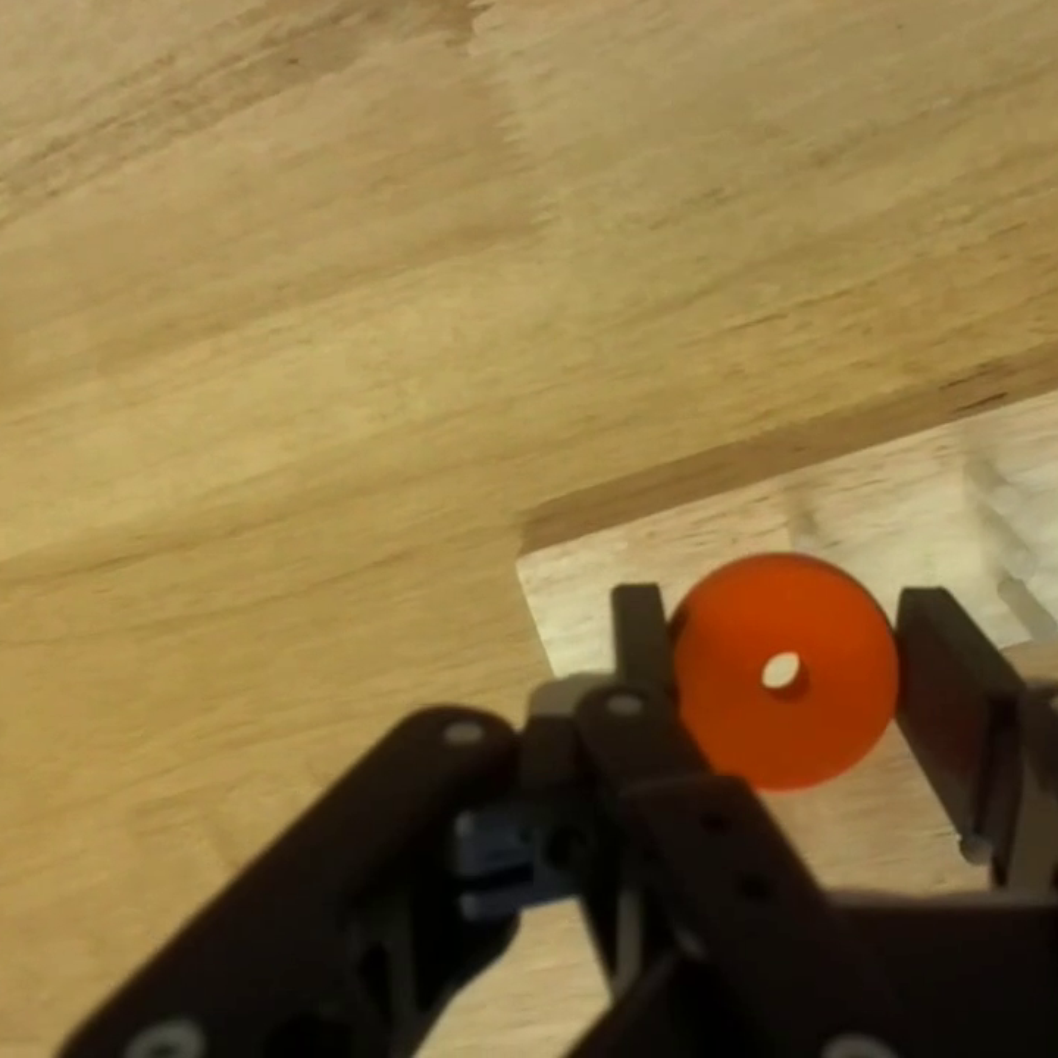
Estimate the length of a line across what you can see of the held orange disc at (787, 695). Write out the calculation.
Real size ≈ 3.6 cm
Endpoints: (777, 552), (795, 789)
Size in the image = √((795 - 777)² + (789 - 552)²) = 238 px
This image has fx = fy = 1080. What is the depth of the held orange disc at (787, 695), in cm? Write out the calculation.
Distance = focal length × real size / size in the image = 1080 × 3.6 / 238 = 16.3 cm
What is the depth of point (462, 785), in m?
0.11
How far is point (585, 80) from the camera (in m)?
0.24
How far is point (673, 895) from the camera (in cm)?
8.8
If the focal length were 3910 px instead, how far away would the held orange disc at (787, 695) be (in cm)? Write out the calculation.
Distance = focal length × real size / size in the image = 3910 × 3.6 / 238 = 59.1 cm
